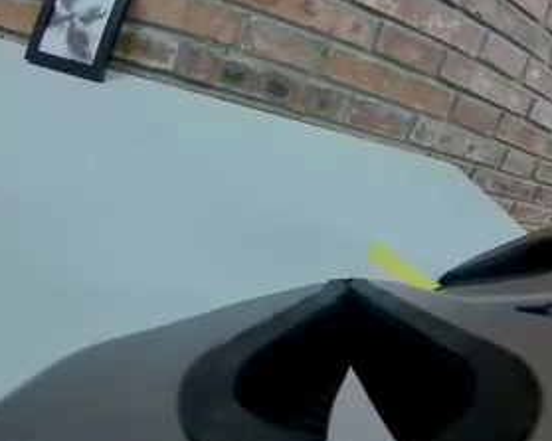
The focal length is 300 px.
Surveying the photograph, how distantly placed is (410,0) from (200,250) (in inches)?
15.82

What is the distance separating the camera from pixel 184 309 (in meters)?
0.167

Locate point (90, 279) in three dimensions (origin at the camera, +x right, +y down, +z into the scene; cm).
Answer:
(-10.0, 3.6, 16.0)

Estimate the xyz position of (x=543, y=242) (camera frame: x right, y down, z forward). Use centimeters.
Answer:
(17.1, 2.7, 15.4)

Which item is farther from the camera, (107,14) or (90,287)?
(107,14)

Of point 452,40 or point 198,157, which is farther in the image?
point 452,40

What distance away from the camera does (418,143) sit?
449 millimetres

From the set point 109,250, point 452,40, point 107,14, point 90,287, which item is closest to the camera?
point 90,287

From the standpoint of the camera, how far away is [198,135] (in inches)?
12.08

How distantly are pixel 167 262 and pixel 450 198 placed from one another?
34.5 cm

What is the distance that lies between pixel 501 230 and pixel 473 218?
0.042m

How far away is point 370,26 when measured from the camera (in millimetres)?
329

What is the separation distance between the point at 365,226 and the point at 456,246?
104 mm

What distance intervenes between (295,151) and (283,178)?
6.5cm

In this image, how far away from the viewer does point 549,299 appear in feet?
0.362

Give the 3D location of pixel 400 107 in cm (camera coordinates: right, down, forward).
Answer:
(19.1, -16.8, 40.8)

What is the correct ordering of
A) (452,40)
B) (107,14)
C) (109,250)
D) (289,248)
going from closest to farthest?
(109,250) < (289,248) < (107,14) < (452,40)

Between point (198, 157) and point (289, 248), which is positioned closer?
point (289, 248)

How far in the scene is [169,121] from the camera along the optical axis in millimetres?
307

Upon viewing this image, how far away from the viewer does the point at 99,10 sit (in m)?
0.283

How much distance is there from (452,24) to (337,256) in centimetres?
38.3

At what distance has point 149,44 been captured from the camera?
342mm

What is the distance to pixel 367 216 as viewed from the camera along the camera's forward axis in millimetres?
283
